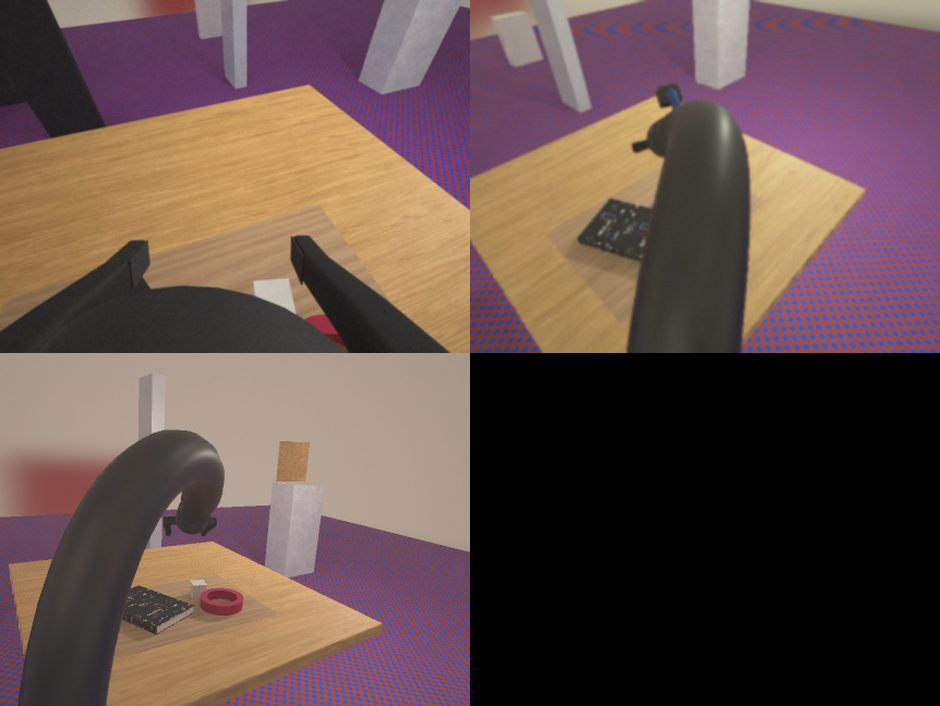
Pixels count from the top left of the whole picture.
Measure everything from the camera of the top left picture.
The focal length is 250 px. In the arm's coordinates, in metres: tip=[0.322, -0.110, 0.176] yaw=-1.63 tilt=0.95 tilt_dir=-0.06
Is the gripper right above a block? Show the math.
Block: pixel (275, 292)
Going straight down, the gripper lands at: (232, 335)
Offset right in the picture: about 0.045 m
Offset up in the picture: about 0.028 m
Picture right, in the arm's axes = (cos(yaw), sin(yaw)) = (cos(-1.63), sin(-1.63)) = (-0.059, -0.998)
Picture up, in the arm's axes = (-sin(yaw), cos(yaw)) = (0.998, -0.059)
Move = offset right * picture right + offset up * picture up = 0.045 * (-0.059, -0.998) + 0.028 * (0.998, -0.059) = (0.025, -0.047) m
Target = tip + move = (0.322, -0.110) + (0.025, -0.047) = (0.347, -0.157) m
Distance to move = sqrt(0.025^2 + (-0.047)^2) = 0.053 m
Lined up (within 0.02 m)? 0.053 >= 0.02, so no
